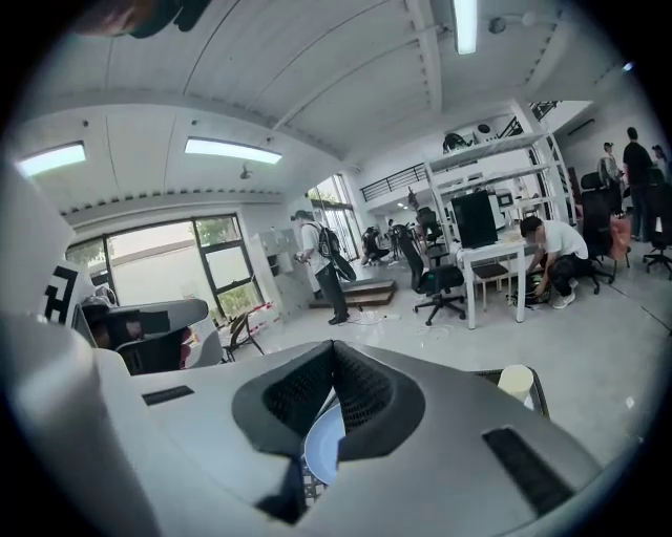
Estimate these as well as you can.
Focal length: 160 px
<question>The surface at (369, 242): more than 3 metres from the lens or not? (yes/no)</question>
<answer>yes</answer>
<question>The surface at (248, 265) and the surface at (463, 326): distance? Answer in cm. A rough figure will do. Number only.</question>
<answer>375</answer>
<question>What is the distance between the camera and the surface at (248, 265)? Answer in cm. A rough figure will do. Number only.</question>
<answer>318</answer>
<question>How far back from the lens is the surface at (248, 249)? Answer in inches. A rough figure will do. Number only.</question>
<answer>122</answer>
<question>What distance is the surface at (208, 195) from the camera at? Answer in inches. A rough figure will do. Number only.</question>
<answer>90</answer>
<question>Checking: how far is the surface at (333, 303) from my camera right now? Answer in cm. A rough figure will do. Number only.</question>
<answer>232</answer>
